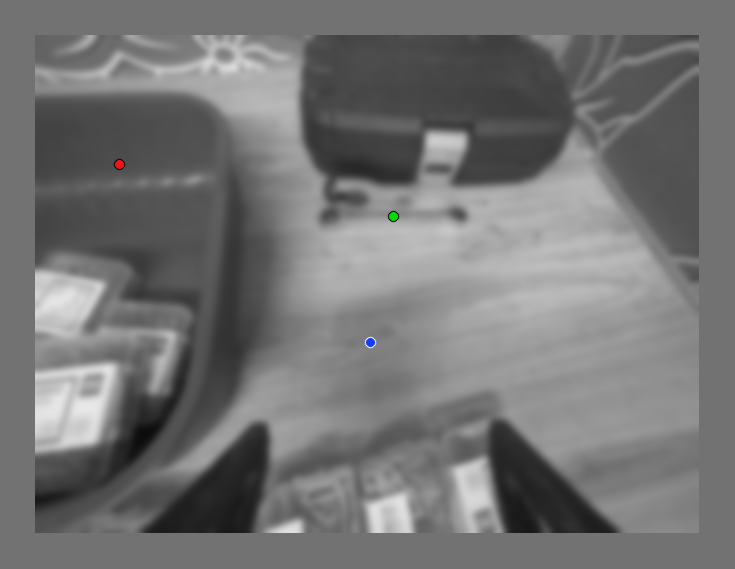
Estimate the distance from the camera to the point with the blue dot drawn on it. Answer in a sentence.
The point with the blue dot drawn on it appears at a camera distance of 21.4 centimetres.
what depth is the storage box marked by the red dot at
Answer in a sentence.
The estimated depth of the storage box marked by the red dot from the camera is 24.5 centimetres.
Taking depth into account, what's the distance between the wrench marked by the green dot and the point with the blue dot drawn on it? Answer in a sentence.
The direct distance between the wrench marked by the green dot and the point with the blue dot drawn on it works out to 11.2 centimetres.
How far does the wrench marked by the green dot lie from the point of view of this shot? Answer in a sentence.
Along the camera's viewing axis, the wrench marked by the green dot is 25.9 centimetres out.
